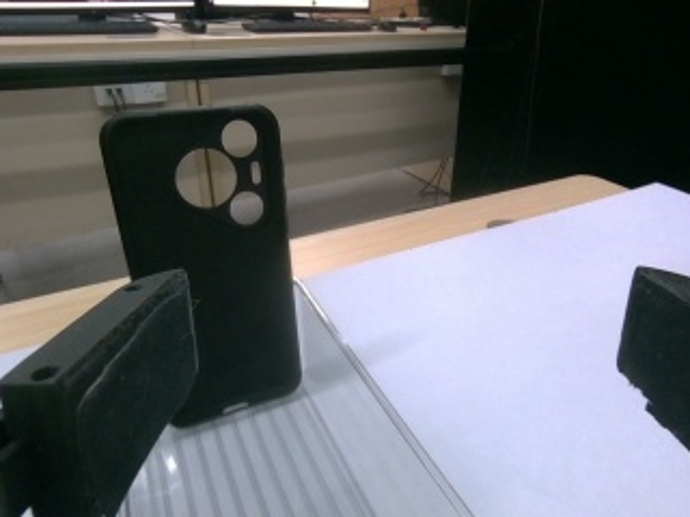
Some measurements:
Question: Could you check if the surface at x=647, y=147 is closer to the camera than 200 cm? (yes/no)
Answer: yes

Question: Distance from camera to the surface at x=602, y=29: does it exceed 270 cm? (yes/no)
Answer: no

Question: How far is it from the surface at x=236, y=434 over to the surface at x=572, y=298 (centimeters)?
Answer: roughly 28.3 cm

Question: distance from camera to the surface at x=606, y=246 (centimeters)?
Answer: roughly 45.6 cm

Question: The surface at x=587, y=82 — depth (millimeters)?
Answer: roughly 1221 mm

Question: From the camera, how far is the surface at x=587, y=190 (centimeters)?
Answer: roughly 63.0 cm

